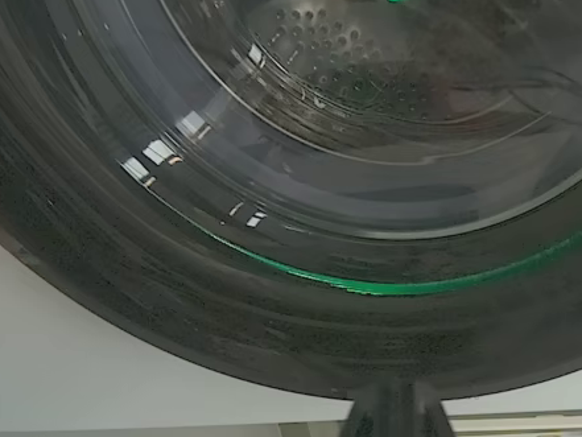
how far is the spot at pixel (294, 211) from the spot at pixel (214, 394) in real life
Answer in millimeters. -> 136mm
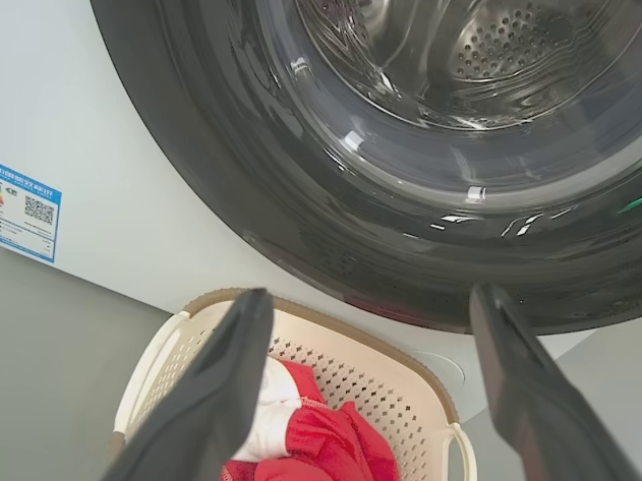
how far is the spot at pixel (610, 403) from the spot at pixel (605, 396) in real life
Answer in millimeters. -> 19mm
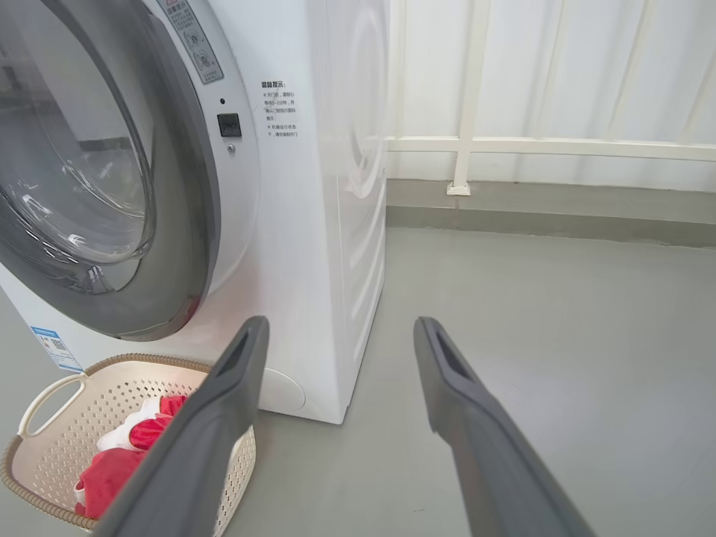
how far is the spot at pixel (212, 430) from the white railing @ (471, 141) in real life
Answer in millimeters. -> 1363mm
